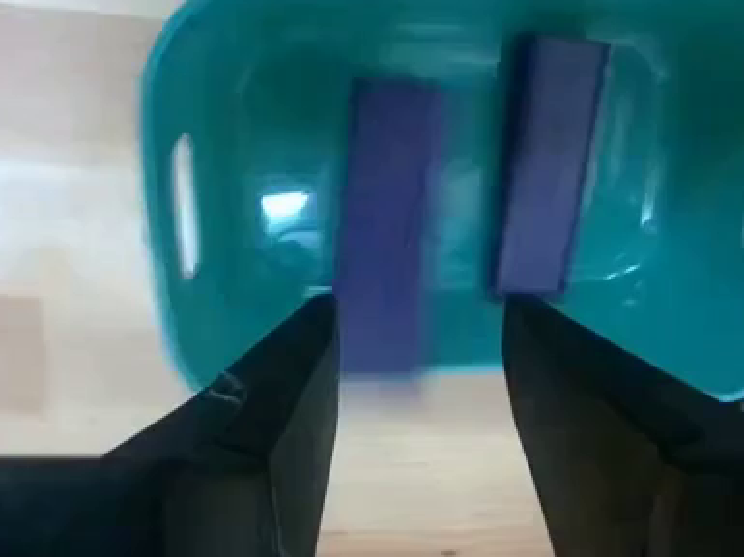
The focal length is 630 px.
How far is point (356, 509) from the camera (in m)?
0.23
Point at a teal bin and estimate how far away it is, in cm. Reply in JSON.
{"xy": [741, 53], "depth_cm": 16.2}
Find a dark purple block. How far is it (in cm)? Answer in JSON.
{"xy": [561, 68], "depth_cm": 17.5}
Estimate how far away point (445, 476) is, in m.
0.23
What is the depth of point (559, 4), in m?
0.16
